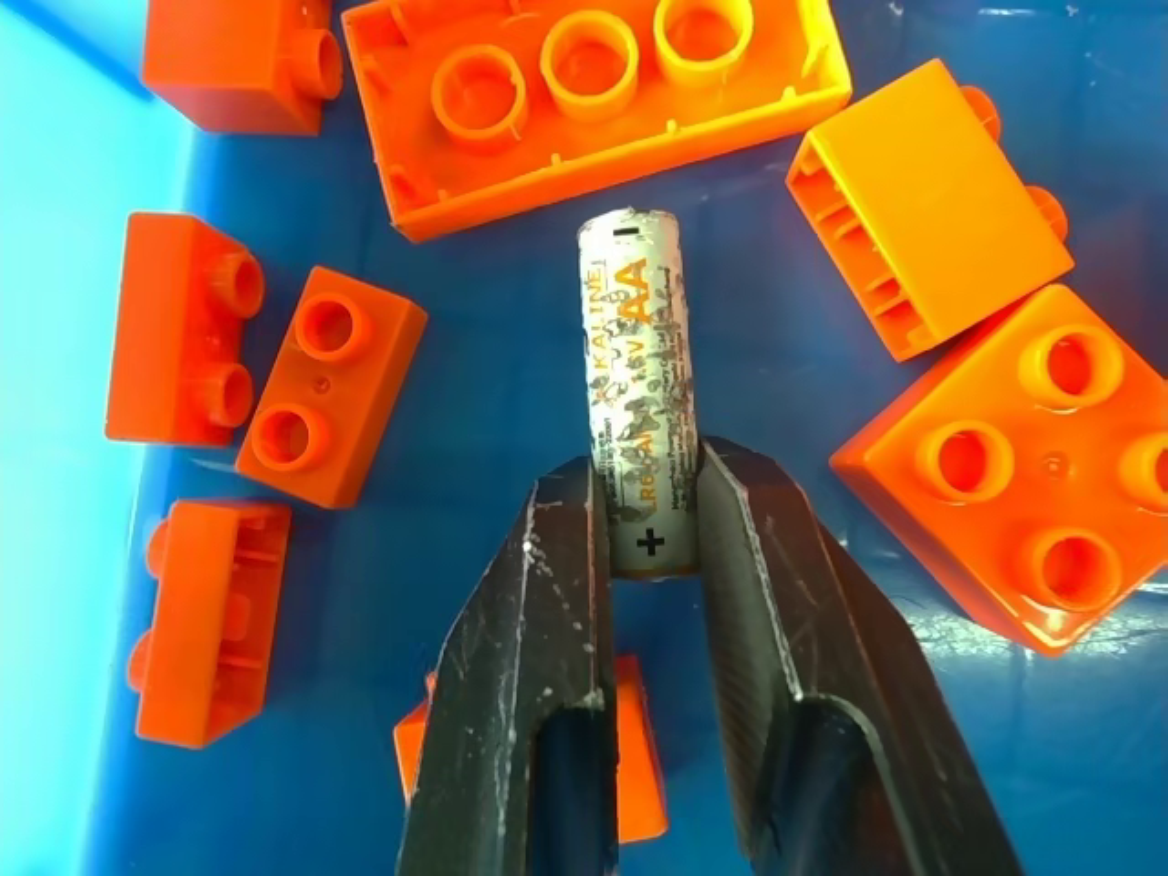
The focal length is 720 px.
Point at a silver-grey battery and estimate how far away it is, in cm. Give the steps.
Location: (643, 424)
Edge pixels: (628, 208), (653, 578)
Size in the image = √((653 − 628)² + (578 − 208)²) = 371 px
True size ≈ 5.0 cm
Depth = focal length × true size ÷ size in the image = 720 × 5.0 ÷ 371 = 9.7 cm
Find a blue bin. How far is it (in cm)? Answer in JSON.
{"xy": [294, 794], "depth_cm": 10.6}
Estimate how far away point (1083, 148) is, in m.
0.100
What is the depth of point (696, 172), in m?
0.104
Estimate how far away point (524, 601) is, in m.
0.067
